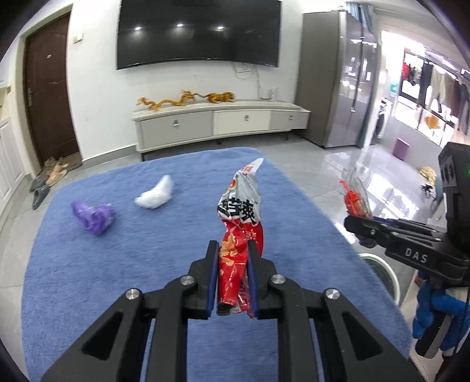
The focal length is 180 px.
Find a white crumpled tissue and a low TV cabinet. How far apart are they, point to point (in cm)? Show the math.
White crumpled tissue: pixel (154, 195), depth ~ 27.7 cm
Low TV cabinet: pixel (220, 123), depth ~ 141.5 cm
Gap across the image ~ 61.8 cm
Depth gap = 141.5 - 27.7 = 113.8 cm
Distance = sqrt(gap across the image**2 + depth gap**2) = sqrt(61.8**2 + 113.8**2) = 129.5 cm
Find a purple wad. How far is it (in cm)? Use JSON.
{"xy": [94, 216], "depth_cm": 21.5}
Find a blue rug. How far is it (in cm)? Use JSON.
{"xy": [147, 264], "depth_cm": 20.8}
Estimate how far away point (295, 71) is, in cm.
165.0
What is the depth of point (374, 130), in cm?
200.5
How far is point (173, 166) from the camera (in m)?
0.39
